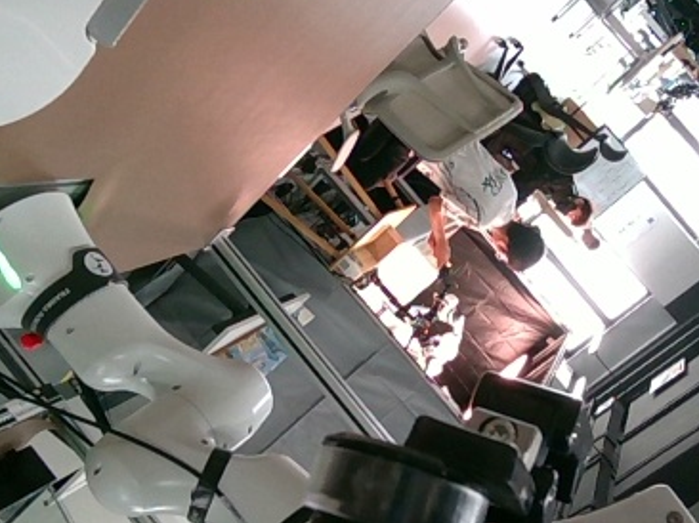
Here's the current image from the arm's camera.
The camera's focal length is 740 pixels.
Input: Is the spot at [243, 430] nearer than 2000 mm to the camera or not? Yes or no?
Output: Yes.
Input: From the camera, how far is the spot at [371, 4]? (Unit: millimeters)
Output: 1139 mm.
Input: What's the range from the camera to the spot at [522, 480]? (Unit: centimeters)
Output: 18.9 cm.
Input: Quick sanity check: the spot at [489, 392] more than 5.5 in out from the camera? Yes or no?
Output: Yes.
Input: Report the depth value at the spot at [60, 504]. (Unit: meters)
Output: 1.798 m.
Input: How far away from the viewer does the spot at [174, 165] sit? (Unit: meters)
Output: 1.143 m.
